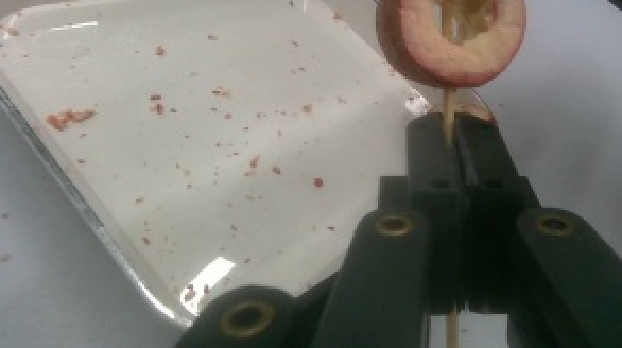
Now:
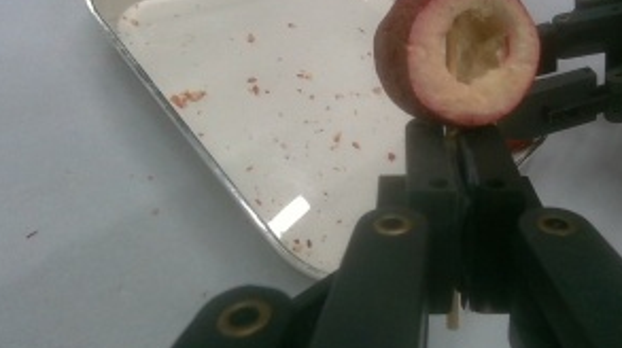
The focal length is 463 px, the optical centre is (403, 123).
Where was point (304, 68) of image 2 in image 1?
[222, 84]
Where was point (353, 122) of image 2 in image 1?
[275, 143]
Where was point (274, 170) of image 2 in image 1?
[172, 202]
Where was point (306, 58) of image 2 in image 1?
[226, 73]
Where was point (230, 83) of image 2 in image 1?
[127, 101]
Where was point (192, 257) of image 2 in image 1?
[48, 314]
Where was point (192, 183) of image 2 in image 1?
[62, 220]
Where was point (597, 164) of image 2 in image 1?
[555, 185]
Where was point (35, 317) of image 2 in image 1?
out of view
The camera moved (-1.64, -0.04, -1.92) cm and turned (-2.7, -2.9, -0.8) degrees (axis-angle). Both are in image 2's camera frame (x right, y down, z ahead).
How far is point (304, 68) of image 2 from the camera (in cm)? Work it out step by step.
Match in image 1: (222, 84)
Lens distortion: small
Corrected for the turn = (222, 84) rotated by (2.7, 2.9, 0.8) degrees = (248, 60)
Disparity in x = 248 - 304 = -56 px
Pixels from centre = 248 - 403 = -155 px
Depth = (focal length · move right - pixels from centre · move ahead) / disparity = (463 · (-1.64) - (-155) · (-1.92)) / (-56) = (-759.32 - 297.6) / (-56) = -1056.92 / (-56) = 18.9 cm
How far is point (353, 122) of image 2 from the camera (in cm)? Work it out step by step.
Match in image 1: (275, 143)
Lens distortion: small
Corrected for the turn = (275, 143) rotated by (2.7, 2.9, 0.8) degrees = (300, 119)
Disparity in x = 300 - 353 = -53 px
Pixels from centre = 300 - 403 = -103 px
Depth = (focal length · move right - pixels from centre · move ahead) / disparity = (463 · (-1.64) - (-103) · (-1.92)) / (-53) = (-759.32 - 197.76) / (-53) = -957.08 / (-53) = 18.1 cm
